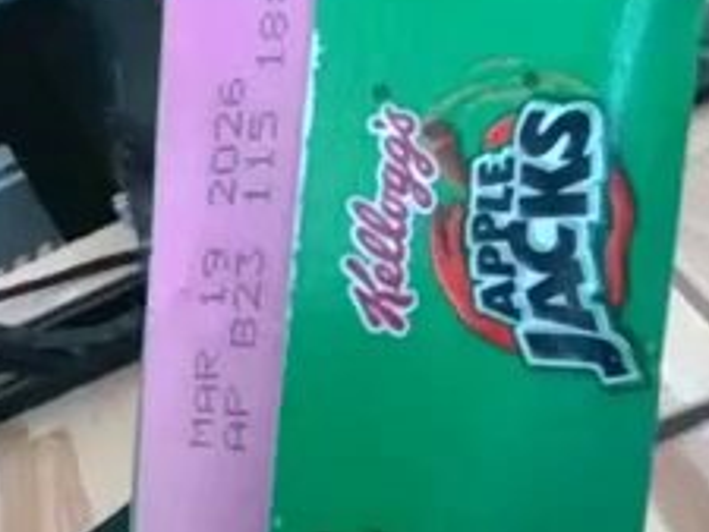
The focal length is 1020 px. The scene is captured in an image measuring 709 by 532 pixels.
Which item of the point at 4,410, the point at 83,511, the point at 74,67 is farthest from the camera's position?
the point at 74,67

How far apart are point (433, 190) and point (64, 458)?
598 mm

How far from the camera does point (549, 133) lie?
0.250 feet

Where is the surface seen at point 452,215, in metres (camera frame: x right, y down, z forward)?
(0.007, -0.003, 0.075)

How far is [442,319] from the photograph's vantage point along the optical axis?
2.91 inches

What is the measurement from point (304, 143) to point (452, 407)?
22 millimetres

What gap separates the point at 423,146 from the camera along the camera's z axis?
7.5 centimetres

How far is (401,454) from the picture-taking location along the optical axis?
7.3cm

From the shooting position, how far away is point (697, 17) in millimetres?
79

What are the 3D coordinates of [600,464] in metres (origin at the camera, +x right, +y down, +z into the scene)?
(0.017, 0.014, 0.074)

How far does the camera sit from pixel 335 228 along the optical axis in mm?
74

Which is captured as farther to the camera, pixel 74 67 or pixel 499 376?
pixel 74 67

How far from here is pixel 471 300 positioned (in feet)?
0.24

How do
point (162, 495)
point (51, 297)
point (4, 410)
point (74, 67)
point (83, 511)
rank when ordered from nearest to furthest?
point (162, 495), point (83, 511), point (4, 410), point (51, 297), point (74, 67)

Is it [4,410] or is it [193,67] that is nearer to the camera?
[193,67]

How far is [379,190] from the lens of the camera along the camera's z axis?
0.07 m

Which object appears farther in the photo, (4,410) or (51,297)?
(51,297)

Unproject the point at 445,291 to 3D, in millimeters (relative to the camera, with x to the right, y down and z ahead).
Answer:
(6, 2, 74)

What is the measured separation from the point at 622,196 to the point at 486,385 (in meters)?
0.02

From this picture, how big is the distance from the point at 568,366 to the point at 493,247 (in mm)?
10

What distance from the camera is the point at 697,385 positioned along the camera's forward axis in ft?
1.74

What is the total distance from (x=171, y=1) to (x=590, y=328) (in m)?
0.04
